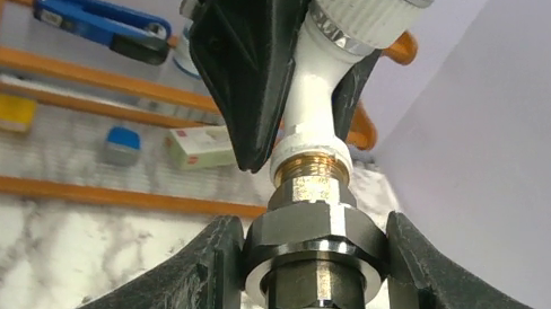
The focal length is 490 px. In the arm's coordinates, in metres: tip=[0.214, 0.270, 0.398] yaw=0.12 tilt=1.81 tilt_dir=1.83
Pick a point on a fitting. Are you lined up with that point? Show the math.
Fitting: pixel (314, 249)
Spot straight below the gripper: (315, 224)
Error right in the image ≈ -0.006 m
Error up in the image ≈ -0.025 m
Image right, in the arm's axes = (cos(yaw), sin(yaw)) = (cos(0.12), sin(0.12)) = (0.993, 0.120)
Image up, in the arm's axes = (-sin(yaw), cos(yaw)) = (-0.120, 0.993)
Move = error right × image right + error up × image up = -0.006 × (0.993, 0.120) + (-0.025) × (-0.120, 0.993) = (-0.003, -0.026) m
New position = tip + move = (0.214, 0.270) + (-0.003, -0.026) = (0.211, 0.244) m
Distance to move = √((-0.003)² + (-0.026)²) = 0.026 m
Lined up (within 0.02 m)? 0.026 ≥ 0.02, so no
